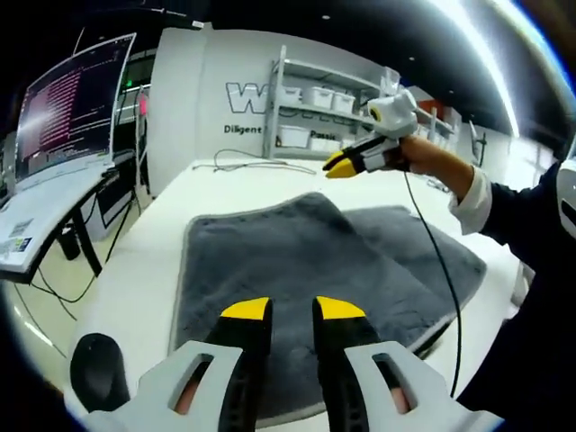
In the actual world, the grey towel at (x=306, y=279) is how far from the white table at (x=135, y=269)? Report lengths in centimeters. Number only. 23.7
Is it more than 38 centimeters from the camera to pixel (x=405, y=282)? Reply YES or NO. NO.
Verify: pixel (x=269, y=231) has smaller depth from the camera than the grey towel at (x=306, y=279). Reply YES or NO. NO.
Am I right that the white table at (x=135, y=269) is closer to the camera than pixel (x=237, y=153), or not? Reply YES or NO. YES.
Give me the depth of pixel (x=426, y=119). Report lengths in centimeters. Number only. 275.7
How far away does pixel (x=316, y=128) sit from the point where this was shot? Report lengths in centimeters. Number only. 277.2
